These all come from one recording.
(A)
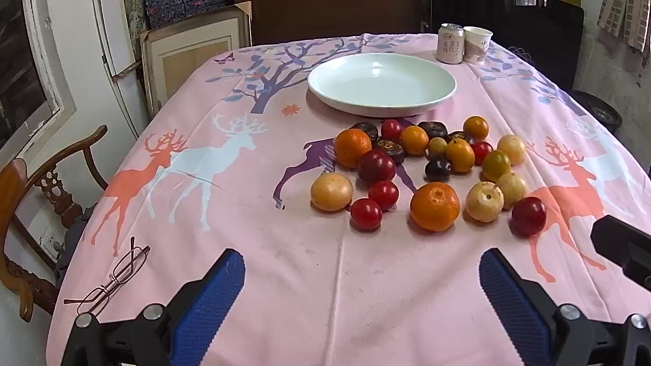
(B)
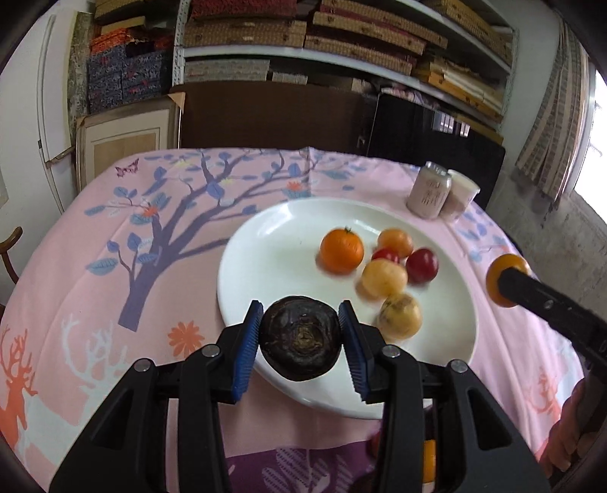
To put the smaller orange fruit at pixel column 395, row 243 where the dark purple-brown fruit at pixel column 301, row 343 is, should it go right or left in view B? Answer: left
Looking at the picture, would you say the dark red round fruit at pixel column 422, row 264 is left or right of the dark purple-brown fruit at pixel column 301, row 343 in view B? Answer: right
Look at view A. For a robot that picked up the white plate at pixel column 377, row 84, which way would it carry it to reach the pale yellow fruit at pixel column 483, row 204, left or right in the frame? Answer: right
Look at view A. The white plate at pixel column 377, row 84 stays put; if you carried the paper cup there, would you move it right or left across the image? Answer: left
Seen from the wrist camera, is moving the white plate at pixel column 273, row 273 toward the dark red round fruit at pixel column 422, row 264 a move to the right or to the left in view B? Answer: right
